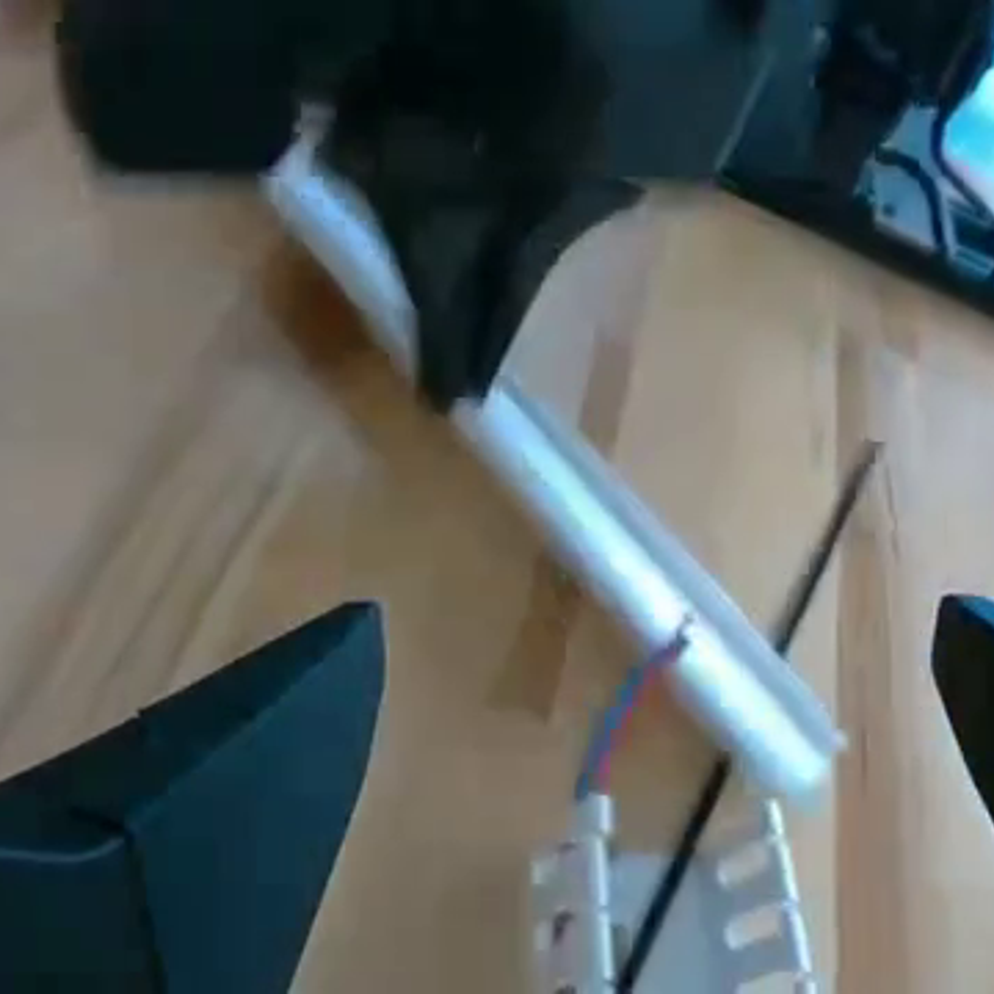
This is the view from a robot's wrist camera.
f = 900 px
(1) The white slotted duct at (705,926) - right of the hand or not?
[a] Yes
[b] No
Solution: [a]
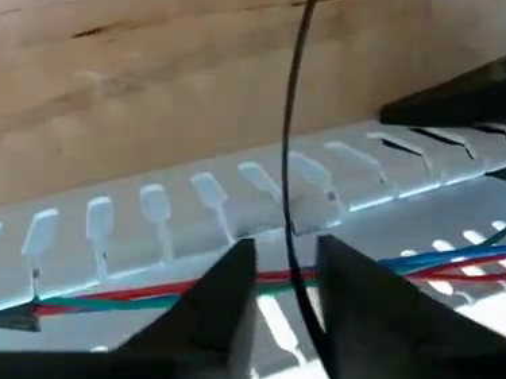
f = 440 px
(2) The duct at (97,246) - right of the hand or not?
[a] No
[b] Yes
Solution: [a]
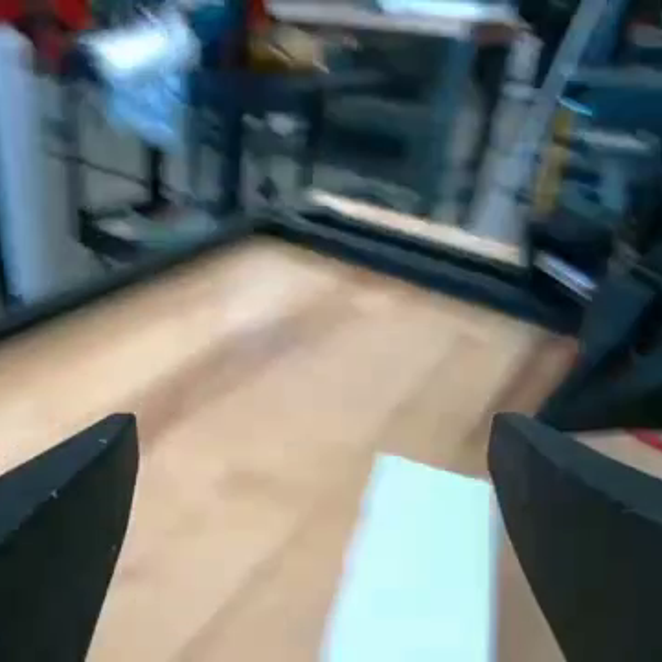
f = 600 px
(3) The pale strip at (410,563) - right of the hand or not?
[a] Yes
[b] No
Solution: [a]
